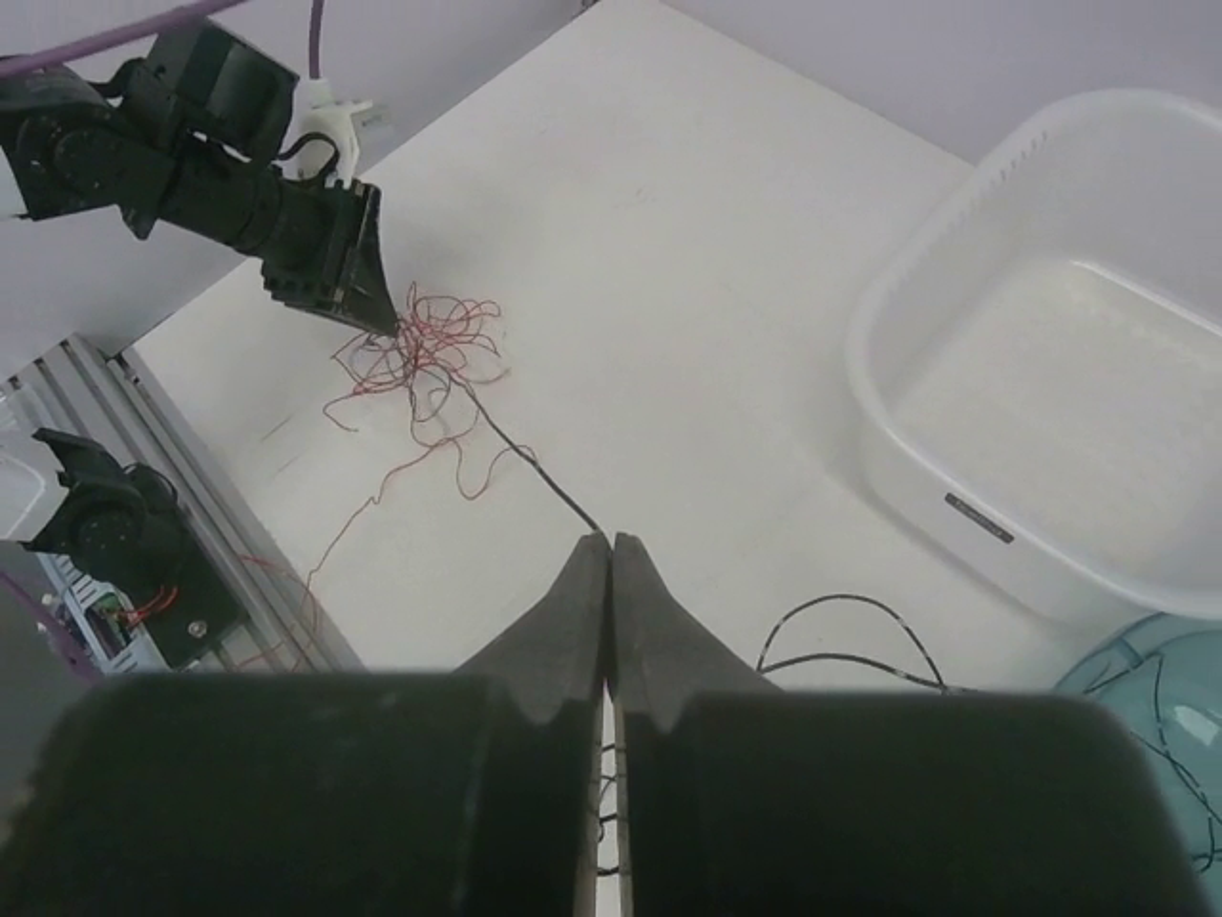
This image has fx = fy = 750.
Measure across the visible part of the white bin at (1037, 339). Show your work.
Physical size ~ 34.5 cm
Edges: (1034, 117), (1034, 608)
Size in the image = 608 - 117 = 491 px
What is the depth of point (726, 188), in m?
0.74
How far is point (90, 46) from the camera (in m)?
0.45
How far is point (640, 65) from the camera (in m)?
0.83
